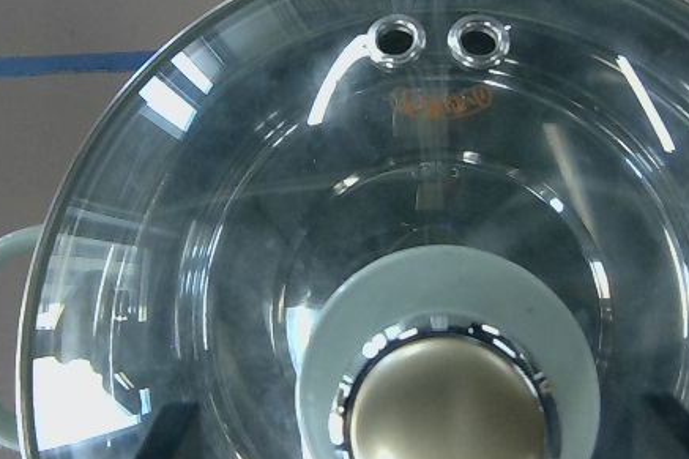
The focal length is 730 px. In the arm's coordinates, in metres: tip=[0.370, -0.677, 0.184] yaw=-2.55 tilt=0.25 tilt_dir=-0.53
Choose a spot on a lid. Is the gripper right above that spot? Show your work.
Lid: pixel (405, 257)
Going straight down, the gripper lands at: (413, 415)
Gap right in the image: about -0.001 m
Gap up in the image: about 0.034 m
Image right, in the arm's axes = (cos(yaw), sin(yaw)) = (cos(-2.55), sin(-2.55)) = (-0.830, -0.558)
Image up, in the arm's axes = (-sin(yaw), cos(yaw)) = (0.558, -0.830)
Move = gap right * image right + gap up * image up = -0.001 * (-0.830, -0.558) + 0.034 * (0.558, -0.830) = (0.020, -0.028) m
New position = tip + move = (0.370, -0.677) + (0.020, -0.028) = (0.390, -0.705) m
Distance to move = sqrt(0.020^2 + (-0.028)^2) = 0.034 m
Lined up (within 0.02 m)? 0.034 >= 0.02, so no
